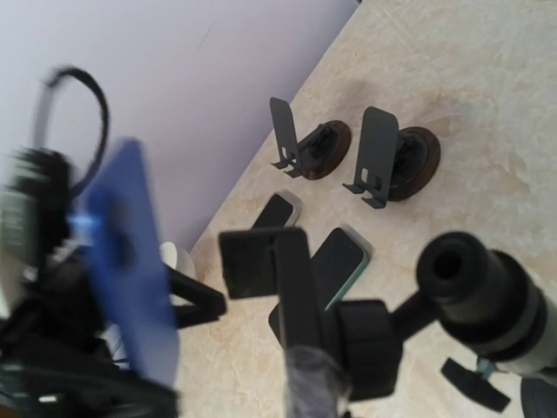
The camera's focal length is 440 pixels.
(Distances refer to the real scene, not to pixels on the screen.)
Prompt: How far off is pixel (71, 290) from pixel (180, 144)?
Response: 21.6 in

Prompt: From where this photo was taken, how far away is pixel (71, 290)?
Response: 9.2 in

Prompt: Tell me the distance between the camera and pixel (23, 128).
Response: 24.9 in

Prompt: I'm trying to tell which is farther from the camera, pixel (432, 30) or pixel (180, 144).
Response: pixel (180, 144)

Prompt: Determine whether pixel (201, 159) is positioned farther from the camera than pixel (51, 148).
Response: yes

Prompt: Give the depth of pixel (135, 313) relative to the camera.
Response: 7.8 in

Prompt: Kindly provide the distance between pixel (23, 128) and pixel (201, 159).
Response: 12.0 in

